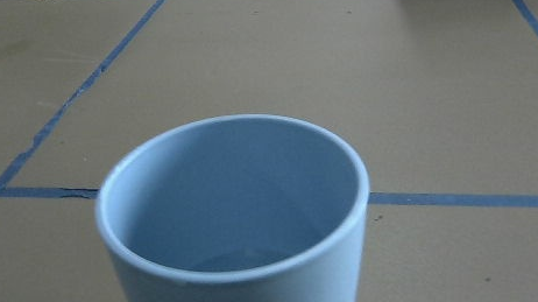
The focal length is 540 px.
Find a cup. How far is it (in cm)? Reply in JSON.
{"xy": [233, 217], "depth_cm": 19.9}
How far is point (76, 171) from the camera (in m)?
0.358
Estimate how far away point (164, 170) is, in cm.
18.1
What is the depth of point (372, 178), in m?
0.329
